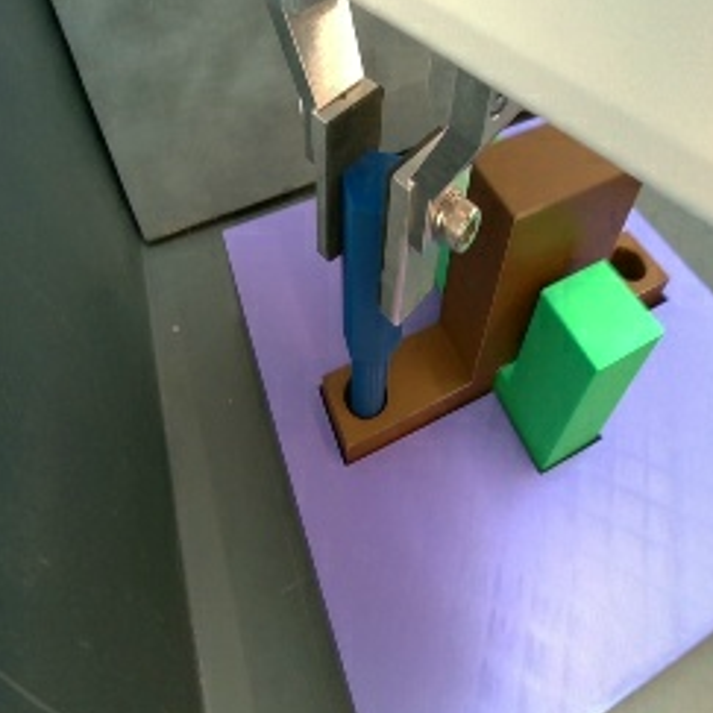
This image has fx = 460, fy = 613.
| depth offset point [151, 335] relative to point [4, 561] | 159 mm |
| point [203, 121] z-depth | 331 mm |
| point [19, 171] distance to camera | 215 mm |
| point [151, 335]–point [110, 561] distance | 140 mm |
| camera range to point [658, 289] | 235 mm |
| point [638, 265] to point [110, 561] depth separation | 64 mm |
